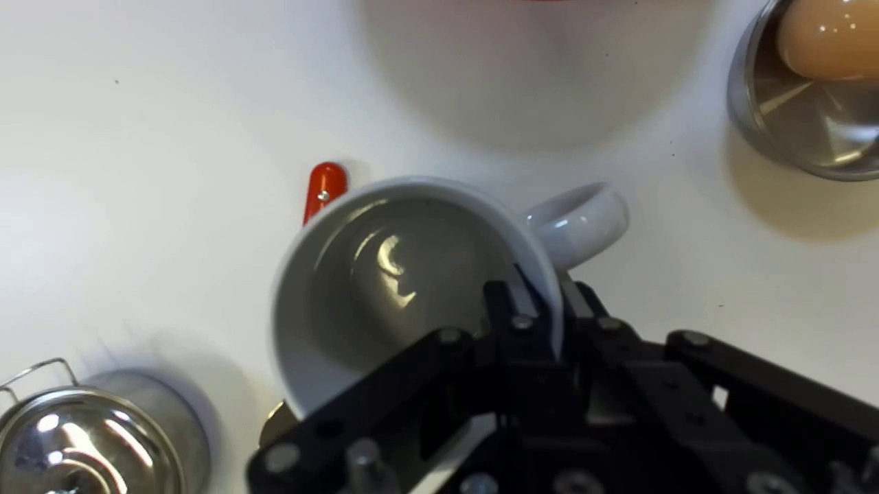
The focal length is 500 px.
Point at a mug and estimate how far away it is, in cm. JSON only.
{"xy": [395, 258], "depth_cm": 20.5}
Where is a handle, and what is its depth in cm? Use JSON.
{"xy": [578, 221], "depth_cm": 17.3}
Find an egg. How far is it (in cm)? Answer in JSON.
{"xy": [828, 29], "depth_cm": 20.2}
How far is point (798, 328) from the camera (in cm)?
26.0
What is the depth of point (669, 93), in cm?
24.2
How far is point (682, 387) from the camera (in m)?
0.098
